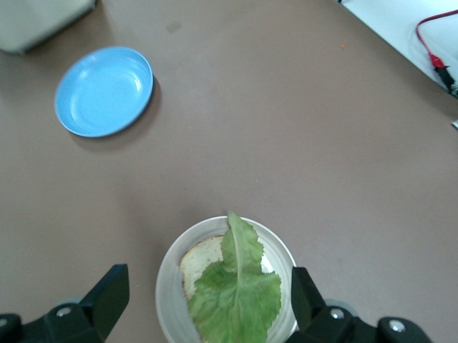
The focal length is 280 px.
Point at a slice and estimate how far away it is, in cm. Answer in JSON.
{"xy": [198, 259], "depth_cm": 40.3}
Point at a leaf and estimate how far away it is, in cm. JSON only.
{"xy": [236, 286], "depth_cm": 36.3}
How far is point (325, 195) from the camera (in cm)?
41.8
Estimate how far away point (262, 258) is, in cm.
39.5
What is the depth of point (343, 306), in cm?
36.6
